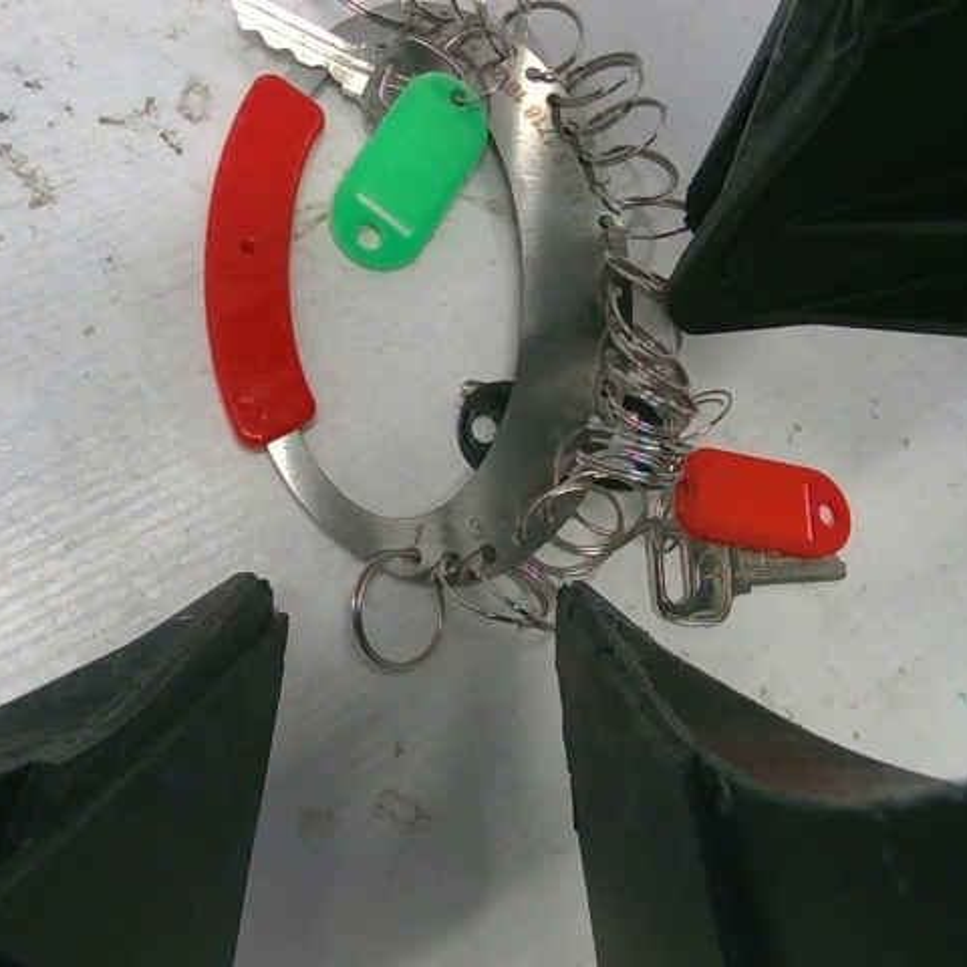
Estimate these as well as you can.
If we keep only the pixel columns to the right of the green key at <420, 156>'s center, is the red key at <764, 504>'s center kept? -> yes
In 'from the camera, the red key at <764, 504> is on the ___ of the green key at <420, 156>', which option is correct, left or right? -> right
